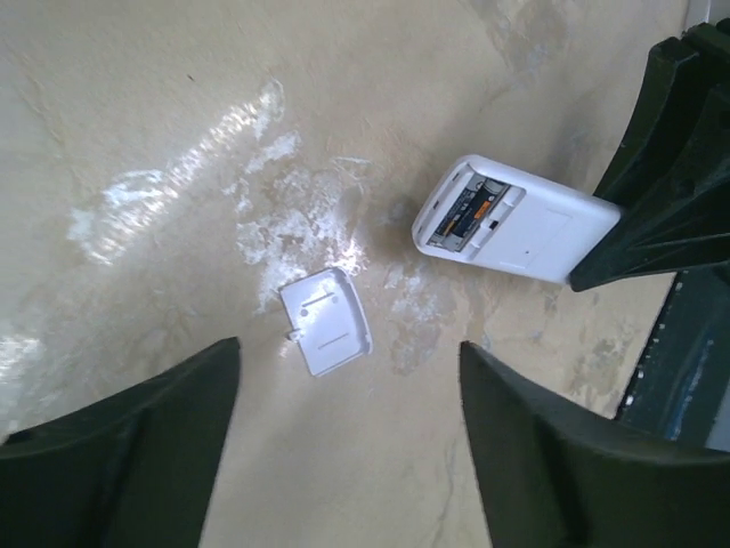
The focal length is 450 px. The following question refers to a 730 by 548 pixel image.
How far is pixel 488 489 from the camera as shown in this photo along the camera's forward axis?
11.1 cm

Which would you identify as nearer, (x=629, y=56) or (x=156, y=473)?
(x=156, y=473)

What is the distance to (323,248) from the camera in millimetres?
231

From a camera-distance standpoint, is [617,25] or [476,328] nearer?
[476,328]

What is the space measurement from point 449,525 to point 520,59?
0.996ft

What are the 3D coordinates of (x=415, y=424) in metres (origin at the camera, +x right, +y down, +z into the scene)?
(0.025, 0.084, 0.255)

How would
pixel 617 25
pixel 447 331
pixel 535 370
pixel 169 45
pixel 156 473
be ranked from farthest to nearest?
pixel 617 25, pixel 535 370, pixel 447 331, pixel 169 45, pixel 156 473

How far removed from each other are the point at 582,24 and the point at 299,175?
26.0cm

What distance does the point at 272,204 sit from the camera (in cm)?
21.8

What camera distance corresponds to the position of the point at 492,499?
109 mm

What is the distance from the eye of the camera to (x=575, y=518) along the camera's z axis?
0.218ft

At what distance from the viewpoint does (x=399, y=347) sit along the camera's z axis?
0.824 feet

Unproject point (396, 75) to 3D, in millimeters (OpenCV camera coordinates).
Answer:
(14, -115, 253)

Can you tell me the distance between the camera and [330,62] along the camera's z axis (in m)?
0.234

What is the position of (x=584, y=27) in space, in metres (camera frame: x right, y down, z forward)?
(0.160, -0.188, 0.331)

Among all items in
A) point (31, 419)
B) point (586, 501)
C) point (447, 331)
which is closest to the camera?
point (586, 501)

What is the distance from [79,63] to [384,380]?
204 mm

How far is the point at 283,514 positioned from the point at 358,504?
0.136 ft

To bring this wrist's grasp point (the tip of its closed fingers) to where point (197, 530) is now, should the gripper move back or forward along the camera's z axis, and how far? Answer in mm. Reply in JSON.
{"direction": "back", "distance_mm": 37}

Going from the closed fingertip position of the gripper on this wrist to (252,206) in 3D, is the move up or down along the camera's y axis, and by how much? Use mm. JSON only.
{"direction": "up", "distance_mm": 59}

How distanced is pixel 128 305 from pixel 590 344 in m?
0.303

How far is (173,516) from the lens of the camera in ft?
0.318

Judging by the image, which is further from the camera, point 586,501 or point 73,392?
point 73,392

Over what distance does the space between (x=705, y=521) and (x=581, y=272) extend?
217 mm

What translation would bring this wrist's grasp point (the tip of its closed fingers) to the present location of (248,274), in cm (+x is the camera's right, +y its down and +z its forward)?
(-5.1, -2.6, 6.4)

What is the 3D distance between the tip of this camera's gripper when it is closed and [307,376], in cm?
8.5

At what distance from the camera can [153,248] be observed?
0.194 m
